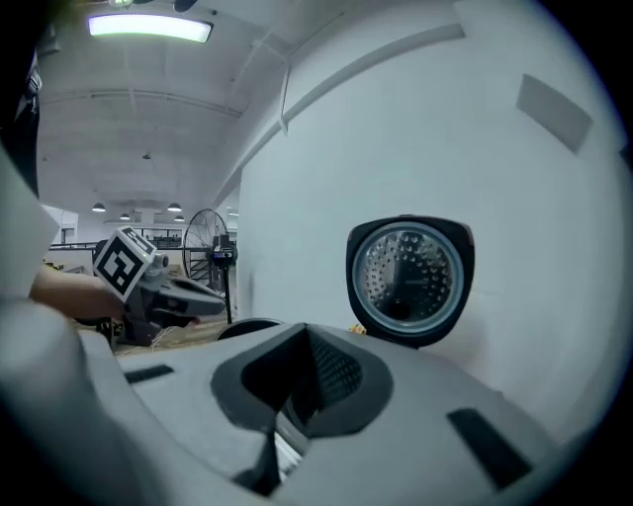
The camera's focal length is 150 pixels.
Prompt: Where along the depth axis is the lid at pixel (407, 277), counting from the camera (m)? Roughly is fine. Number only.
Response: 0.27

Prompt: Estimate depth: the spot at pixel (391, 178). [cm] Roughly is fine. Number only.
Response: 45

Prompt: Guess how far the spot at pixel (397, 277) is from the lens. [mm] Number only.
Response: 284

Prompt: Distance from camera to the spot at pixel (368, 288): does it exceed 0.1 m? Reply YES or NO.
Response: YES

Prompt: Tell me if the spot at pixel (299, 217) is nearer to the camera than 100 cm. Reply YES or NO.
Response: YES

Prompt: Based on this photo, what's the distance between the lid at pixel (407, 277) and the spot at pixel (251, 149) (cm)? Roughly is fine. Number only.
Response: 170

